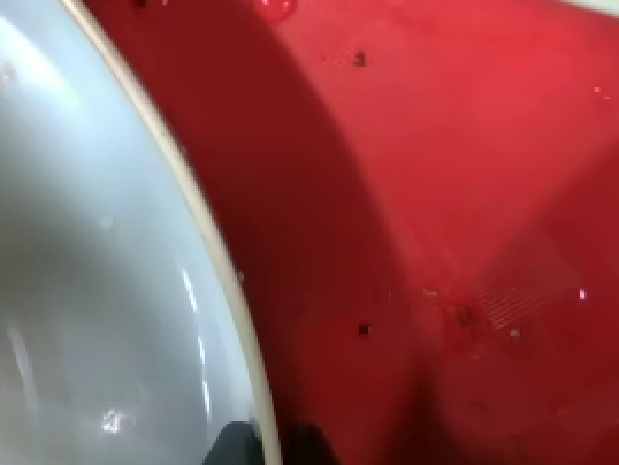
Give me the depth of the point at (251,403).
A. 190 mm B. 95 mm C. 377 mm
Answer: B
How far back from the lens is the point at (371,208)?
A. 25 mm B. 48 mm C. 170 mm D. 90 mm
Answer: D
50 mm — is the point at (541,406) closer than that to the camera?
A. No B. Yes
Answer: A
Report the depth value at the point at (35,51).
A. 156 mm B. 88 mm
Answer: B
